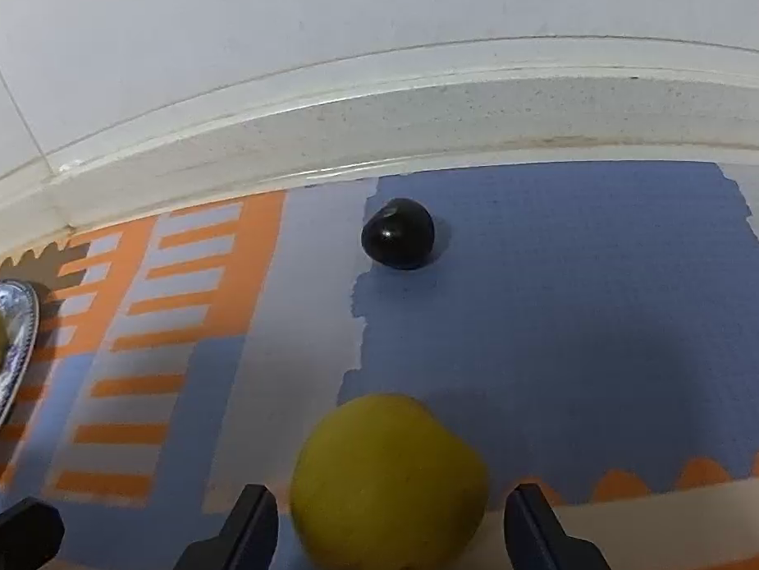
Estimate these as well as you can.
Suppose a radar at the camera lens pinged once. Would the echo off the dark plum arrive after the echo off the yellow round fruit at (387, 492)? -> yes
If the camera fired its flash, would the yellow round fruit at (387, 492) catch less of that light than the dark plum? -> no
